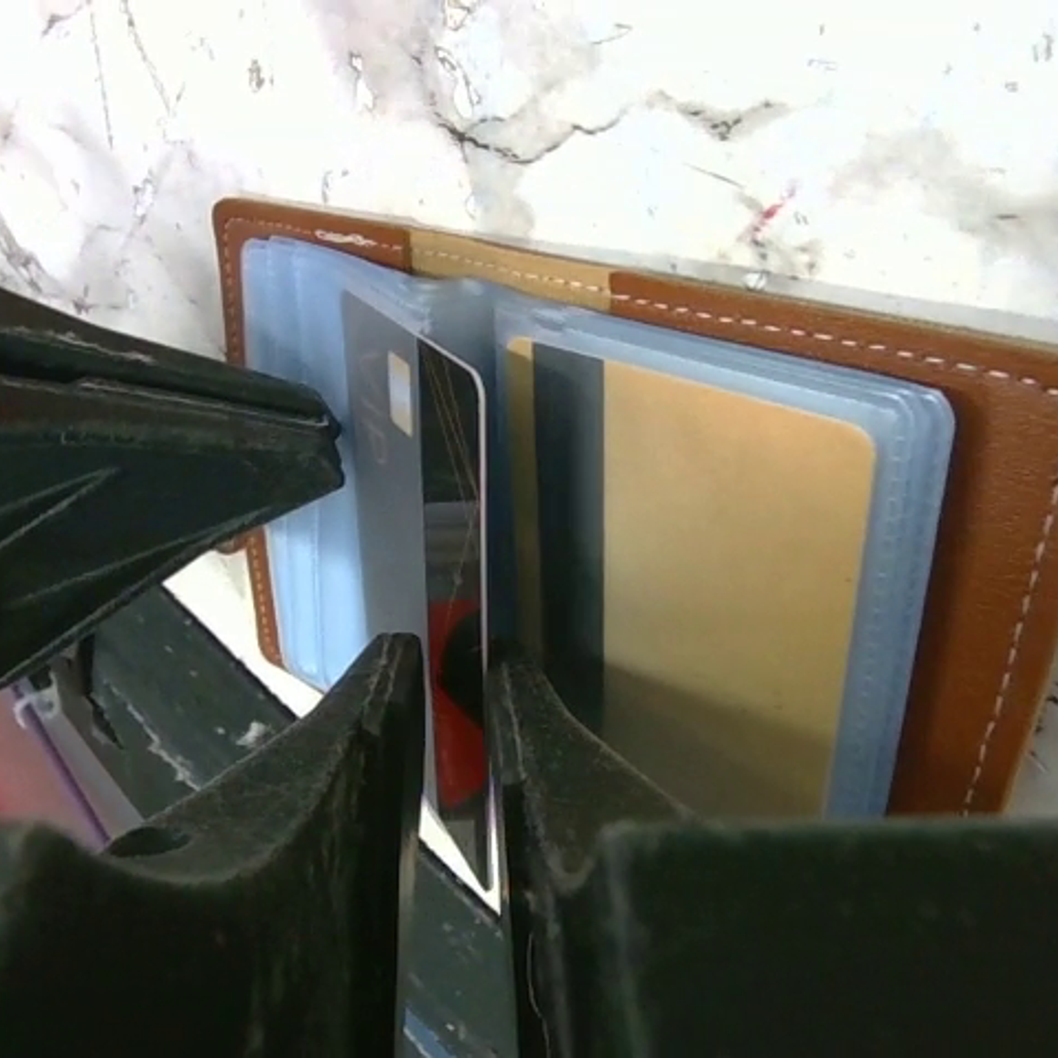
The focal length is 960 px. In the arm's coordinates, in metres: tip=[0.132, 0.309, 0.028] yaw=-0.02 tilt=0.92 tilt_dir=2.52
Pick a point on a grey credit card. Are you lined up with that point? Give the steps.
Grey credit card: at (422, 417)
Going straight down, the gripper lands at: (527, 622)
Offset right in the picture ≈ -0.009 m
Offset up in the picture ≈ 0.036 m
Picture right, in the arm's axes = (cos(yaw), sin(yaw)) = (cos(-0.02), sin(-0.02)) = (1.000, -0.020)
Picture up, in the arm's axes = (-sin(yaw), cos(yaw)) = (0.020, 1.000)
Move = offset right * picture right + offset up * picture up = -0.009 * (1.000, -0.020) + 0.036 * (0.020, 1.000) = (-0.008, 0.036) m
Goal = tip + move = (0.132, 0.309) + (-0.008, 0.036) = (0.124, 0.345) m
Distance to move = sqrt((-0.008)^2 + 0.036^2) = 0.037 m
Lined up (within 0.02 m)? 0.037 >= 0.02, so no
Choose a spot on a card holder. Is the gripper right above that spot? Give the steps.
Card holder: at (1037, 397)
Going straight down, the gripper lands at: (527, 622)
Offset right in the picture ≈ 0.070 m
Offset up in the picture ≈ 0.053 m
Picture right, in the arm's axes = (cos(yaw), sin(yaw)) = (cos(-0.02), sin(-0.02)) = (1.000, -0.020)
Picture up, in the arm's axes = (-sin(yaw), cos(yaw)) = (0.020, 1.000)
Move = offset right * picture right + offset up * picture up = 0.070 * (1.000, -0.020) + 0.053 * (0.020, 1.000) = (0.071, 0.052) m
Goal = tip + move = (0.132, 0.309) + (0.071, 0.052) = (0.203, 0.361) m
Distance to move = sqrt(0.071^2 + 0.052^2) = 0.088 m
Lined up (within 0.02 m)? 0.088 >= 0.02, so no
